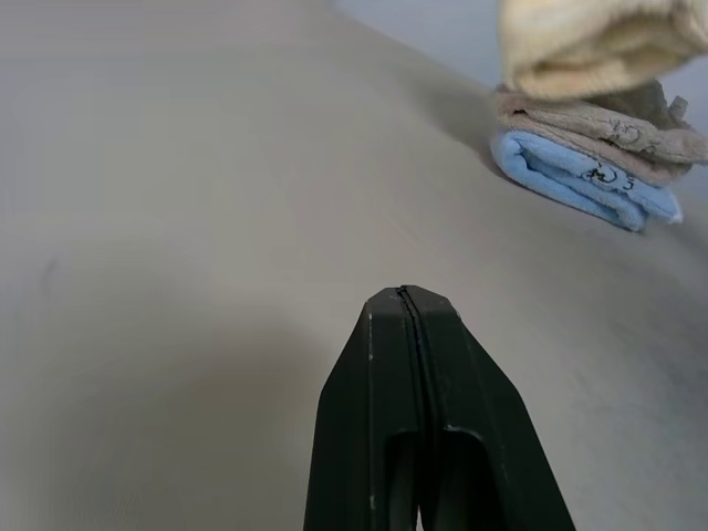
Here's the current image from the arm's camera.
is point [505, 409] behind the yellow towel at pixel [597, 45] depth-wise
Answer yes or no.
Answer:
no
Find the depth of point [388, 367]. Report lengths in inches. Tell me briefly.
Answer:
Point [388, 367] appears at a camera distance of 2.6 in.
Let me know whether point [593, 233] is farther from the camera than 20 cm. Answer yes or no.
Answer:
yes
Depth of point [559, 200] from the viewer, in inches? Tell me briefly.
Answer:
Along the camera's viewing axis, point [559, 200] is 14.6 in out.
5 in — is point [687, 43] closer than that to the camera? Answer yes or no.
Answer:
no
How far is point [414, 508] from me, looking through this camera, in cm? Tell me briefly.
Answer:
Seen from the camera, point [414, 508] lies at a depth of 6.2 cm.
